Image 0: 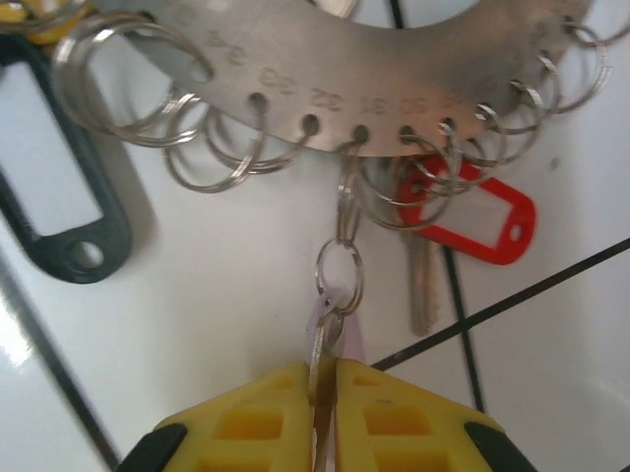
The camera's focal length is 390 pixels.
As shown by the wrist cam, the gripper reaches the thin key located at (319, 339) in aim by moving up.
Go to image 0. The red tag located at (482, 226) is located 2.5 in from the end effector's fingertips.
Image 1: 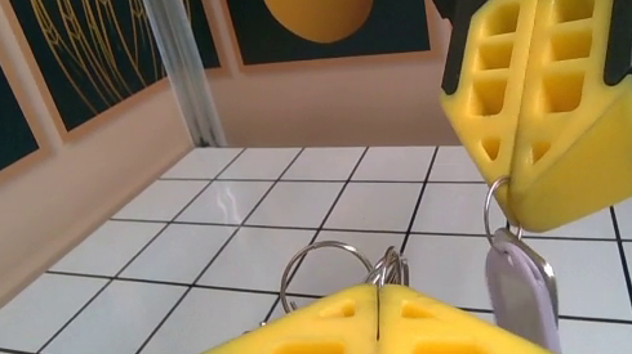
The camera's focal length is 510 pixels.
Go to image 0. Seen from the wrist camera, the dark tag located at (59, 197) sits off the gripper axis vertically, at 1.8 in up.
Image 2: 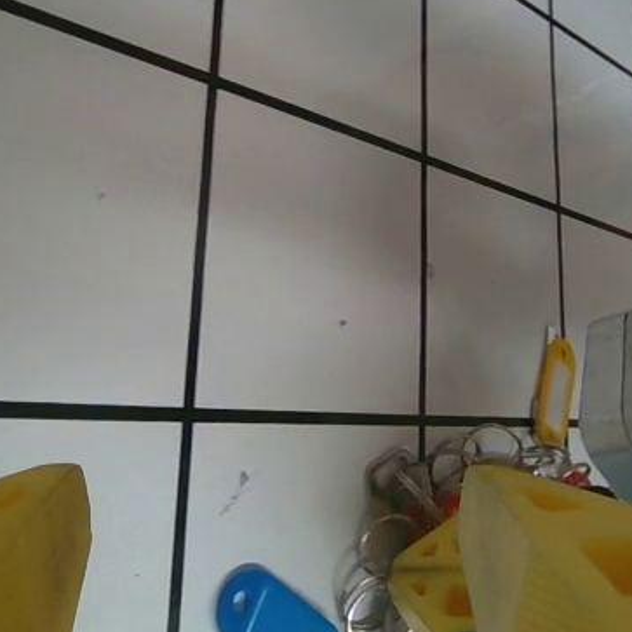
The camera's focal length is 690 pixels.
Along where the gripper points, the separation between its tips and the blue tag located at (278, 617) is 2.4 in.
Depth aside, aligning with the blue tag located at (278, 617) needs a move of 0.1 in right and 4.4 in down.
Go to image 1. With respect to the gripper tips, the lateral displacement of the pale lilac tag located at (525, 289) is 1.2 in right.
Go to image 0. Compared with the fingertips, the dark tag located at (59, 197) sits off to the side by 2.1 in left.
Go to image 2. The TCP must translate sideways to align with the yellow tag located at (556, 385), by 5.0 in right.
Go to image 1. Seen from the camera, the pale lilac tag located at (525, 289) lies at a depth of 4.1 in.
